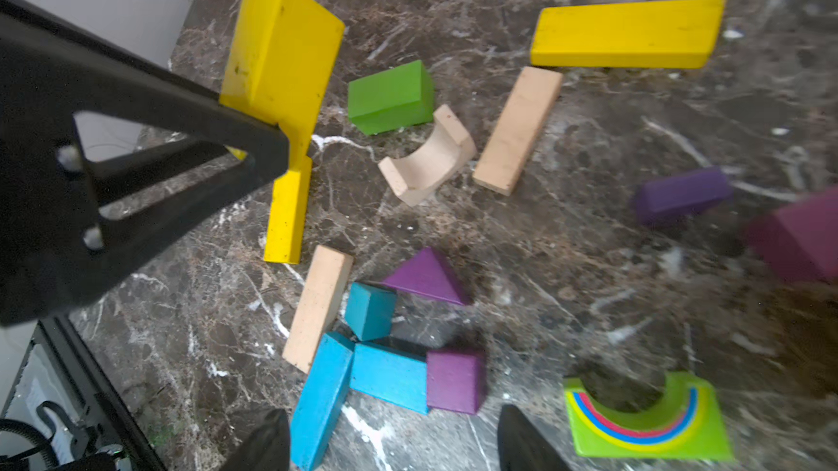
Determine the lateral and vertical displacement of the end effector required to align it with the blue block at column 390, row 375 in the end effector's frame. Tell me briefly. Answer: Shift 0.1 inches left and 3.3 inches down.
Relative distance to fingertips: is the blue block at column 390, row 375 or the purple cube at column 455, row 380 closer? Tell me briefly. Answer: I'd say the purple cube.
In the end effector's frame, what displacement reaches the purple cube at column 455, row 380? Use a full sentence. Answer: It's 1.4 inches right, 2.4 inches down and 2.7 inches forward in the gripper's frame.
